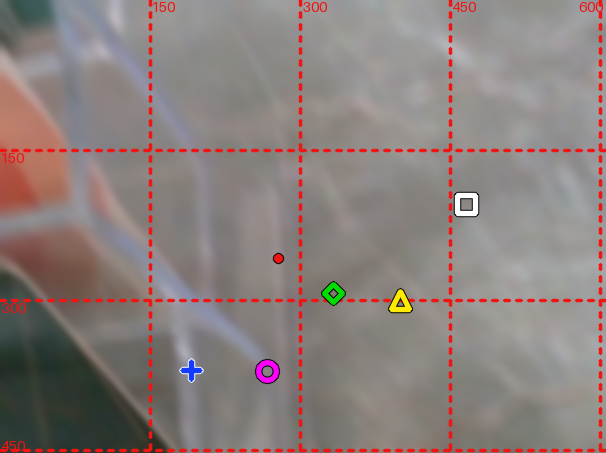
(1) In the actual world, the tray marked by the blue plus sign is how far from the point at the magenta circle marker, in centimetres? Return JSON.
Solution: {"value_cm": 4.0}
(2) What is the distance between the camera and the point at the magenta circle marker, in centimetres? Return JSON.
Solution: {"value_cm": 12.3}
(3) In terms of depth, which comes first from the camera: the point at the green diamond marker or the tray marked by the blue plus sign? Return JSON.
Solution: {"value": "tray marked by the blue plus sign"}
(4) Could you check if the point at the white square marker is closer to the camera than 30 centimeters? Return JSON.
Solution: {"value": true}
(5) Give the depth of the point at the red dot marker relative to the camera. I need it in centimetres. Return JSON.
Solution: {"value_cm": 13.0}
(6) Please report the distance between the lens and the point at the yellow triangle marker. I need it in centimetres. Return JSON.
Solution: {"value_cm": 12.2}
